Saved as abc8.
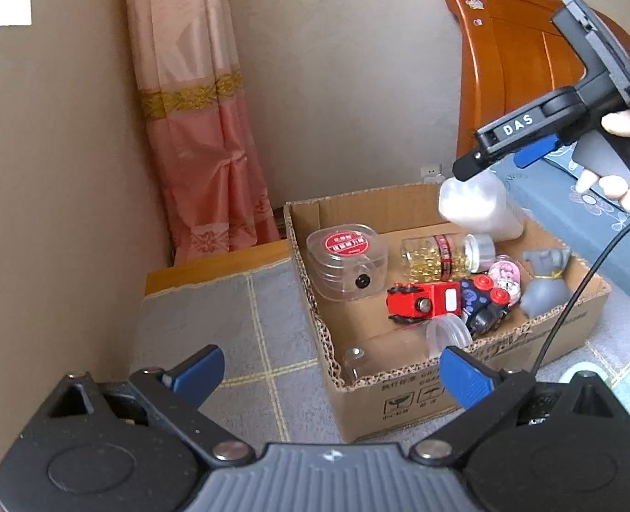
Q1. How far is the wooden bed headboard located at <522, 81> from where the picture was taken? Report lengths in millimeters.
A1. about 877 millimetres

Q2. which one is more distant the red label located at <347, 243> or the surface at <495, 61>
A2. the surface at <495, 61>

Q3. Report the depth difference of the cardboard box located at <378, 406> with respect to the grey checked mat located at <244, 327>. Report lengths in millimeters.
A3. about -132 millimetres

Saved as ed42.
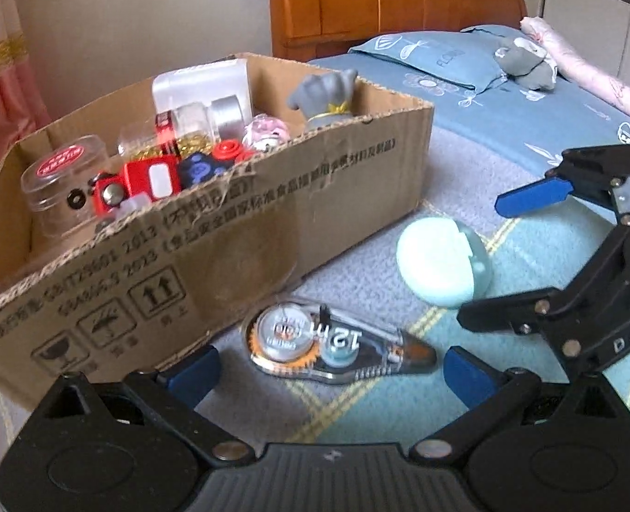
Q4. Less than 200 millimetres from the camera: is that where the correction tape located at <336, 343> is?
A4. yes

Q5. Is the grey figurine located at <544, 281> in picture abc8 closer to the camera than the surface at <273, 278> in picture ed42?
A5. no

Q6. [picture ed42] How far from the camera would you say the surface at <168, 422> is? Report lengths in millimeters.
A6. about 69 millimetres

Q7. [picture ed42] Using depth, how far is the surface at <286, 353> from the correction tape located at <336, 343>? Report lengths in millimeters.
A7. about 22 millimetres

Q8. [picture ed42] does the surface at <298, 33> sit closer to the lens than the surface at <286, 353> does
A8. no

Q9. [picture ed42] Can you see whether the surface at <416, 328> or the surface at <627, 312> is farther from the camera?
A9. the surface at <416, 328>

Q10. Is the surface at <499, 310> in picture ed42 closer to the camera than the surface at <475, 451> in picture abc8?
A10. no

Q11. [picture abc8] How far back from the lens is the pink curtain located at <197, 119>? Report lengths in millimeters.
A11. about 619 millimetres

